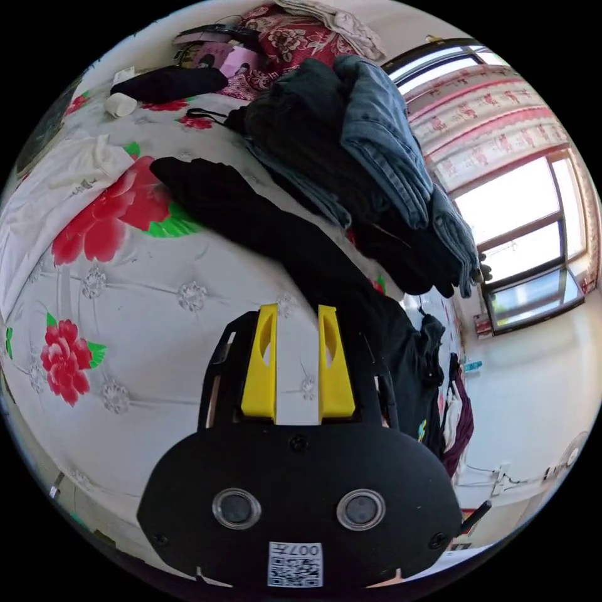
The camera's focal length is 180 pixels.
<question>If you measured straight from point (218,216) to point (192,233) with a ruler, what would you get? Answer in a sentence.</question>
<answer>The actual distance between point (218,216) and point (192,233) is close to 0.048 metres.</answer>
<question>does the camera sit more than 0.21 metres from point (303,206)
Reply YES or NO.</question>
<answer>YES</answer>
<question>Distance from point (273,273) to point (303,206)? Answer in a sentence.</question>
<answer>The straight-line distance between point (303,206) and point (273,273) is 0.220 metres.</answer>
